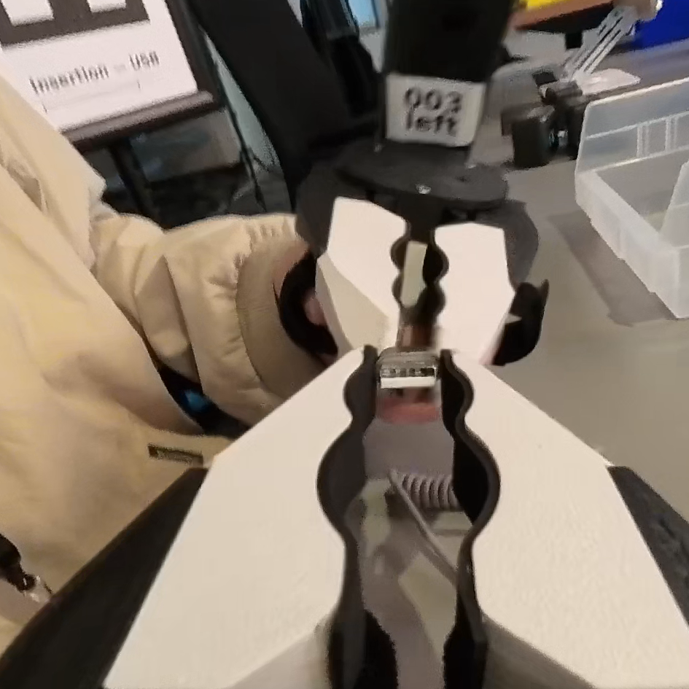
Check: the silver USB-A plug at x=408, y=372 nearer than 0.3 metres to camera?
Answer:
yes
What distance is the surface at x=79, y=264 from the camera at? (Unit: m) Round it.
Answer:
0.36 metres
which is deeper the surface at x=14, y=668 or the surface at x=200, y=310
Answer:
the surface at x=200, y=310
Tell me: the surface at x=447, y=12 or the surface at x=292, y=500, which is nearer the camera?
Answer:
the surface at x=292, y=500
